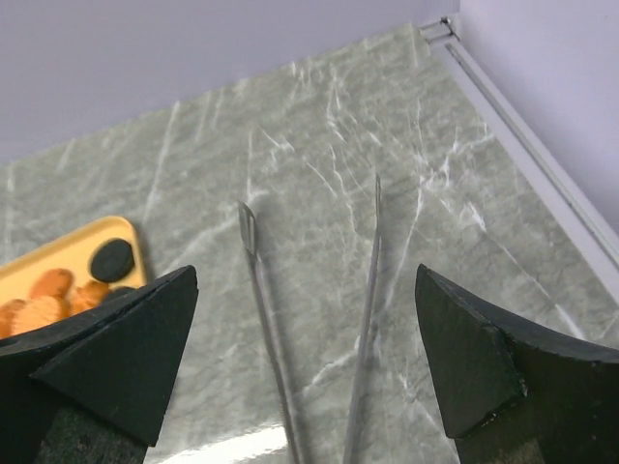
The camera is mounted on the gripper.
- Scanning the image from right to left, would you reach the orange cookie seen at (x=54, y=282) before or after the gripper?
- after
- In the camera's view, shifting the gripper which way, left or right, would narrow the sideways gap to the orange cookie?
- left
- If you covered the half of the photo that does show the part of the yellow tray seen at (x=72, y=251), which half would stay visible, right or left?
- right
